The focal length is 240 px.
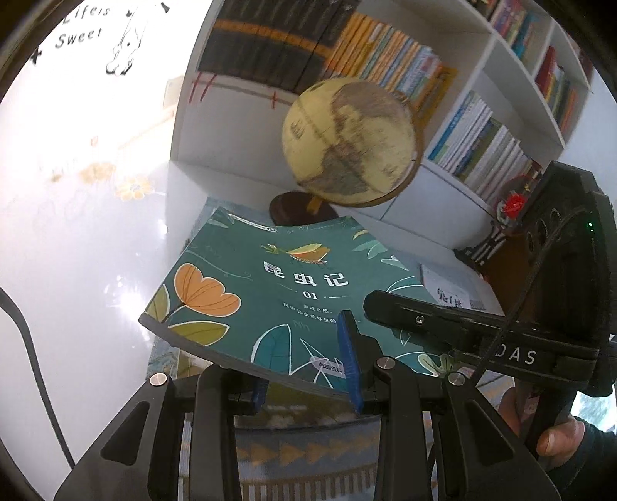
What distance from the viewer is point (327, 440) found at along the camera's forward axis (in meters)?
0.184

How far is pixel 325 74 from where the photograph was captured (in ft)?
1.149

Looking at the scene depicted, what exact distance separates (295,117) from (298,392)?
0.295 metres

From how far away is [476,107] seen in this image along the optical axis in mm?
371

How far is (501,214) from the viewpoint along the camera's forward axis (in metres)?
0.511

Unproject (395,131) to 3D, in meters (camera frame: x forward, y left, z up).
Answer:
(0.235, -0.105, 0.146)

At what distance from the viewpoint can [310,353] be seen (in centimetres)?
9.2

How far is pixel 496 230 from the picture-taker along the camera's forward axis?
1.797 ft

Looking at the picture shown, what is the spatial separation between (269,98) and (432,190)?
0.418m

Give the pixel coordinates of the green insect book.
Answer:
[278, 292]

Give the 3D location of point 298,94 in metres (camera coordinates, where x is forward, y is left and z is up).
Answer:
(0.350, 0.014, 0.289)

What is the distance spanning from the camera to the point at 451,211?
545 millimetres

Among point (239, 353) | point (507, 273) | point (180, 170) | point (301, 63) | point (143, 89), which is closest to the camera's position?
point (239, 353)

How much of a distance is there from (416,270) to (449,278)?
13.2 centimetres

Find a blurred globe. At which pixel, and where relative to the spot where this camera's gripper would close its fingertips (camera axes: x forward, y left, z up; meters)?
(349, 140), offset (0.103, -0.047, 0.162)

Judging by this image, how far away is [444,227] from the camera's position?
58.4cm

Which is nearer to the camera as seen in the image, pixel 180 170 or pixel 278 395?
pixel 278 395

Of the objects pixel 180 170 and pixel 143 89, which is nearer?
pixel 180 170

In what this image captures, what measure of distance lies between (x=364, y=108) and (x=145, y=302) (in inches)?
12.61
